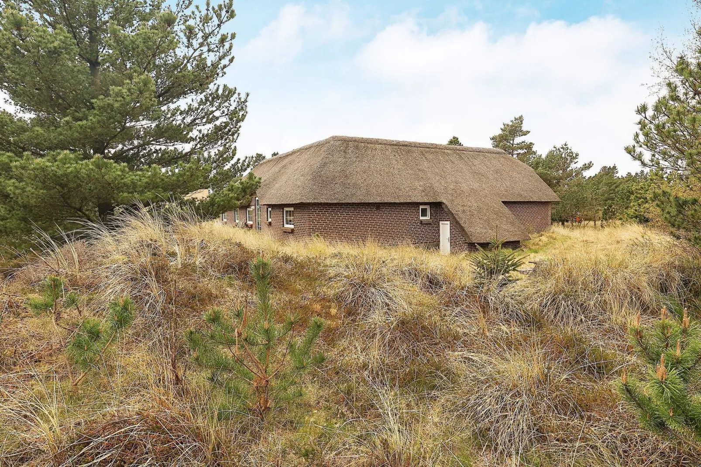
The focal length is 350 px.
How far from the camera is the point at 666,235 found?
8.52 metres

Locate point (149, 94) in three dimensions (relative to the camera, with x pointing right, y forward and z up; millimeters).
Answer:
(-5315, 9180, 3665)

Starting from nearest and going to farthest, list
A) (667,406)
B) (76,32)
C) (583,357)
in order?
(667,406) → (583,357) → (76,32)

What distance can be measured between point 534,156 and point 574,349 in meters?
37.3

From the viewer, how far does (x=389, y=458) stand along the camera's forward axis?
2.90 m

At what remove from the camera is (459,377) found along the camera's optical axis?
4.19m

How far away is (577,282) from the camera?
597 cm

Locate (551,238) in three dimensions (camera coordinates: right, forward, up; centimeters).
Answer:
(1066, 1845, -27)

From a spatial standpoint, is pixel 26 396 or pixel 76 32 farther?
pixel 76 32

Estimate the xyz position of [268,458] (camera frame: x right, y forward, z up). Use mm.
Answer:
(-699, 2951, -1913)

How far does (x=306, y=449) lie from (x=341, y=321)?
251 centimetres

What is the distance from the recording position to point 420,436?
3191 millimetres

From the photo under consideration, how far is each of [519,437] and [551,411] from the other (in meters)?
0.52

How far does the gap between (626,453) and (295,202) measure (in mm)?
11965

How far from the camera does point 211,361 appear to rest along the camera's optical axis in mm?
3035

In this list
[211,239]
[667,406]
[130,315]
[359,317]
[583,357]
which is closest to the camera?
[667,406]

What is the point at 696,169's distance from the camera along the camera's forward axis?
5.97 meters

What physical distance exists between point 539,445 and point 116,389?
13.1ft

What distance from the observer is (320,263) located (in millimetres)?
7562

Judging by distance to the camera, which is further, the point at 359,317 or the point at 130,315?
the point at 359,317

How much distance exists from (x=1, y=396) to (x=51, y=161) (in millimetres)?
6814

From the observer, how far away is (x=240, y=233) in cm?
1056

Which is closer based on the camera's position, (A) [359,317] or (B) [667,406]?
(B) [667,406]
